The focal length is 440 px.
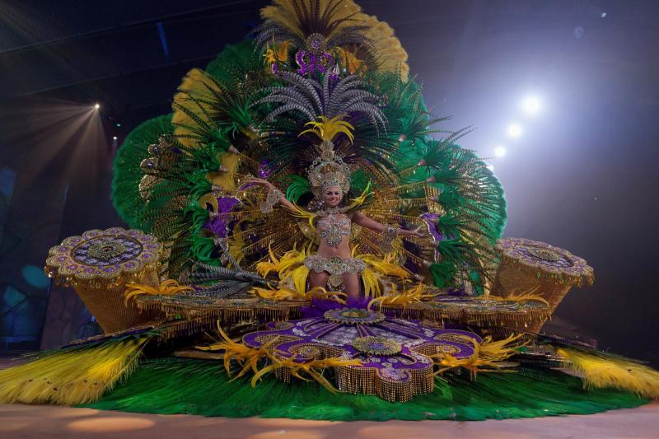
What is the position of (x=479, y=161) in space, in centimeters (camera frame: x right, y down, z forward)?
(111, -43, 322)

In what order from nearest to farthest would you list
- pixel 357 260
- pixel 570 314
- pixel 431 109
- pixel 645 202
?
1. pixel 357 260
2. pixel 431 109
3. pixel 645 202
4. pixel 570 314

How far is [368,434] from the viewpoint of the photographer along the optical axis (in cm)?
104

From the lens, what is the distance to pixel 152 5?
425 centimetres

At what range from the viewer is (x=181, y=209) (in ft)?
9.70

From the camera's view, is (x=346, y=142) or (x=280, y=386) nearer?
(x=280, y=386)

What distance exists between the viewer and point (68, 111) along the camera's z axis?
18.0 feet

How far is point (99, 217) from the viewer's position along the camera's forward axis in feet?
21.0

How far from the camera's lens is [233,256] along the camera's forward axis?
292 centimetres

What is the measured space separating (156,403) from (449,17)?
4.99 meters

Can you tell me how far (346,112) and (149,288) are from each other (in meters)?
1.62

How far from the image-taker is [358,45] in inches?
141

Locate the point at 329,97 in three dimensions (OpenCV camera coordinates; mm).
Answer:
(3, -818, 2922)

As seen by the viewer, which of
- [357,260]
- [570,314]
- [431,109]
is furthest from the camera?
[570,314]

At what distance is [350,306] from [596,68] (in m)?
3.59

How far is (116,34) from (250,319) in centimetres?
400

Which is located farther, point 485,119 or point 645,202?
point 485,119

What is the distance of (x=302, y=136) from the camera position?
2994 mm

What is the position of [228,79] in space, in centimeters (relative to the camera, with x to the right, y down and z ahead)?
(-76, -106, 328)

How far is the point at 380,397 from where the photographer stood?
1.42m

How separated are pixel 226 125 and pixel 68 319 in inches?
198

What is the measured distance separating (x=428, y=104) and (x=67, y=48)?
4.29 meters

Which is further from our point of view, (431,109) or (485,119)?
(485,119)
